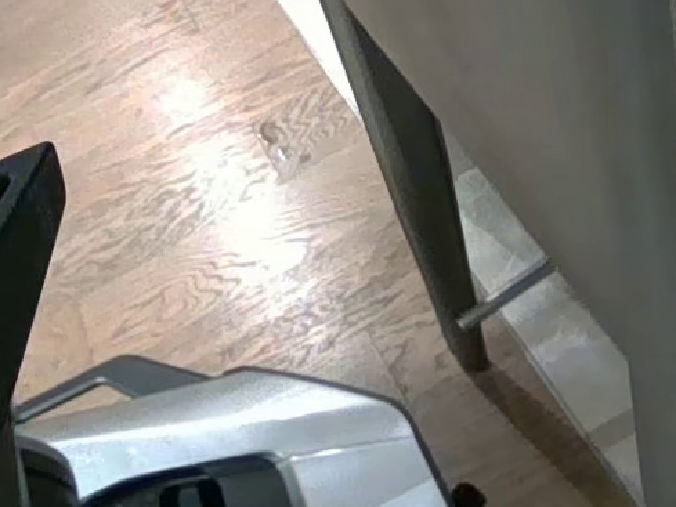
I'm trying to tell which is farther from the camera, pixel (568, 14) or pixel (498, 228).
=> pixel (498, 228)
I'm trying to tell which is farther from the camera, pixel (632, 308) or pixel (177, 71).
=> pixel (177, 71)
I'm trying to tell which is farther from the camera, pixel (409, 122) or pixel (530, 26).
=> pixel (409, 122)
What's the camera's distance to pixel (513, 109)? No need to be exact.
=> roughly 0.27 metres
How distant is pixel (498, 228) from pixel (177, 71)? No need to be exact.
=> roughly 0.59 metres
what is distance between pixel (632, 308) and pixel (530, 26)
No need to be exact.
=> roughly 0.10 metres
